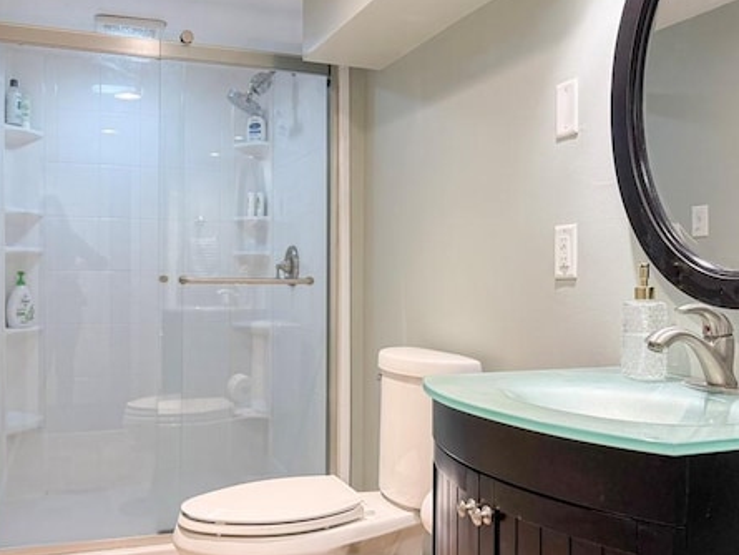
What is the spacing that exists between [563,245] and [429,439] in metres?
0.68

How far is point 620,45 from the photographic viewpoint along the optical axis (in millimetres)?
1694

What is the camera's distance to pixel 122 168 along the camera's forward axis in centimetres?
320

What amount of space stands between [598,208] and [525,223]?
1.00 ft

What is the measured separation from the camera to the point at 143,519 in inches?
124

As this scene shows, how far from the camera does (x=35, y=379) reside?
3130 mm

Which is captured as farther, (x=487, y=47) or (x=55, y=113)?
(x=55, y=113)

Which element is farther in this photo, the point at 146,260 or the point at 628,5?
the point at 146,260

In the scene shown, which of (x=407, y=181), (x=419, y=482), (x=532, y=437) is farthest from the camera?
(x=407, y=181)

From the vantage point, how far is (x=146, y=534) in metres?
3.10

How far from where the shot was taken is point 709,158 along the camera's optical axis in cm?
150

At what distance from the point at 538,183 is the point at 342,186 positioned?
4.32 ft

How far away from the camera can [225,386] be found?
10.7 ft

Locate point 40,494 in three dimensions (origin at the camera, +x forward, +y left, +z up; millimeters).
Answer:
(3094, 1233, -815)

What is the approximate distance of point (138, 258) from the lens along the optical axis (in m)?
3.20

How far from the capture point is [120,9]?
11.0ft

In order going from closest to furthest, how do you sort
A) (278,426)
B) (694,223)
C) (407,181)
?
(694,223) → (407,181) → (278,426)

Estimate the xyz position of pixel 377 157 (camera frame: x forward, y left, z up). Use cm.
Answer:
(310, -3, 45)

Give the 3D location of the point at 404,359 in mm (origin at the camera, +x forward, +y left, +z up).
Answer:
(2286, -98, -231)

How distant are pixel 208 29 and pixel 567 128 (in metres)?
2.08

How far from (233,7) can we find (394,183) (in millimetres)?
1032

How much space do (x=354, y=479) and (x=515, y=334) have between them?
137 cm

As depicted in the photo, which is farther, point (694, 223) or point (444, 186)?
point (444, 186)
